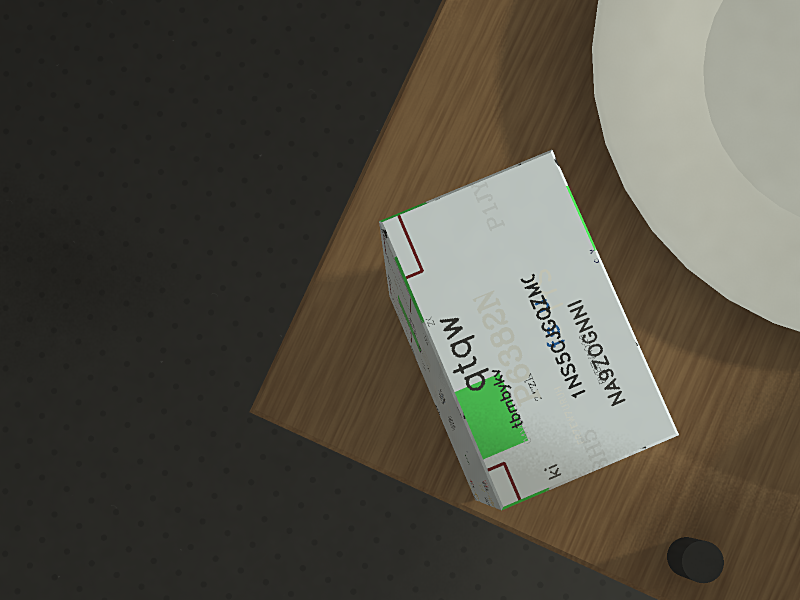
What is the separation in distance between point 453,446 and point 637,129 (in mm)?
150

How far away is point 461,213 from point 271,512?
3.168 ft

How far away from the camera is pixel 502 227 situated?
1.287ft

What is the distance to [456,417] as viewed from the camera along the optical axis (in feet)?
1.375

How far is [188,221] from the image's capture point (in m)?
1.357

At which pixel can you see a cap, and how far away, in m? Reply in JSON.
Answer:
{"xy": [695, 559], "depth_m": 0.513}

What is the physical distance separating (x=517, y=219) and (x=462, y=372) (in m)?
0.048

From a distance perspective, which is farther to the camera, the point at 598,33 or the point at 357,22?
the point at 357,22

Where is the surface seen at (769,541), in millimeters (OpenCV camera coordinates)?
(151, 98, 544)

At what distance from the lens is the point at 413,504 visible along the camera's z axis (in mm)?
1318

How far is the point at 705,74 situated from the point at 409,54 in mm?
836

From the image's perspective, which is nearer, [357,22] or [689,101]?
[689,101]

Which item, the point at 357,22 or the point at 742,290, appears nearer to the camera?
the point at 742,290

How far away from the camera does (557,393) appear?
15.19 inches

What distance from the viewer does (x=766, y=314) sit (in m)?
0.533

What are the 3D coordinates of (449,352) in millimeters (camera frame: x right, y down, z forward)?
(14, 15, 388)

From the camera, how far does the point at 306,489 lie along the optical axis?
132.1cm

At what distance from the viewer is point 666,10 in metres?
0.562
